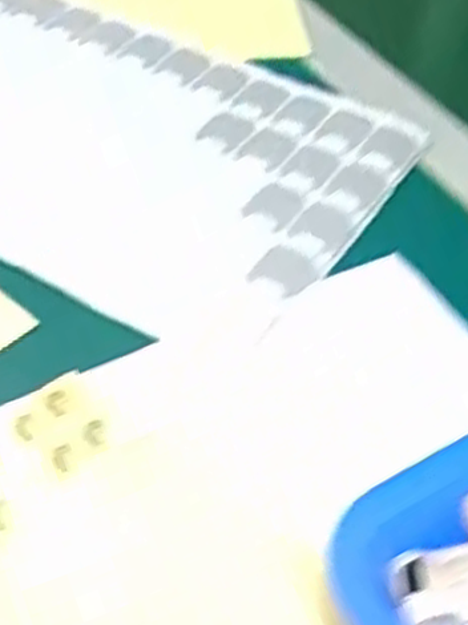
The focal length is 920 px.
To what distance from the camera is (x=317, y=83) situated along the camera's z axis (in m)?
0.548

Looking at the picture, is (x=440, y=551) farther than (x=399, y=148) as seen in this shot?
No

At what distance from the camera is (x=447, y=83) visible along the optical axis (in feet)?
3.772

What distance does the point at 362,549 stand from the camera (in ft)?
1.030

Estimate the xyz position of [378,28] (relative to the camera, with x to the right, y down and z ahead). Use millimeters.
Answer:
(160, -312, 1062)

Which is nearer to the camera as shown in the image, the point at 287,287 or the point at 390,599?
the point at 390,599

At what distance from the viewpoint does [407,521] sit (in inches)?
12.76

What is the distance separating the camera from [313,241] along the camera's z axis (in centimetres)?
45.0

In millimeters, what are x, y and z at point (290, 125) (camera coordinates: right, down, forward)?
(30, -100, 511)

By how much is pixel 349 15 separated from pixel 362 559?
32.47 inches

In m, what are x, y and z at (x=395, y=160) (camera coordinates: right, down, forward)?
(0.085, -0.079, 0.495)

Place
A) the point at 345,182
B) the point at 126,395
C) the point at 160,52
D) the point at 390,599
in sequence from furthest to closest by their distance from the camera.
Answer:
the point at 160,52 > the point at 345,182 > the point at 126,395 > the point at 390,599

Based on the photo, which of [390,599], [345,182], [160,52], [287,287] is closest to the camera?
[390,599]

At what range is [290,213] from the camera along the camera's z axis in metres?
0.466

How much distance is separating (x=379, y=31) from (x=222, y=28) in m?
0.419

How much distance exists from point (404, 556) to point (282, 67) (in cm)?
33.4

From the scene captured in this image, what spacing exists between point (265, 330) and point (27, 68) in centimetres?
27.4

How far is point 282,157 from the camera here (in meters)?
0.493

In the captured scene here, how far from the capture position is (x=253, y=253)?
0.442 metres

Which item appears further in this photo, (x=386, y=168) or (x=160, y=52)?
(x=160, y=52)

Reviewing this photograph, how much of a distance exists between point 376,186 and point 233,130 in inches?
3.38

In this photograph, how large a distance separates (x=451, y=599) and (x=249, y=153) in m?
0.265

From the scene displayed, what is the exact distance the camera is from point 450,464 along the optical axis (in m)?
0.334
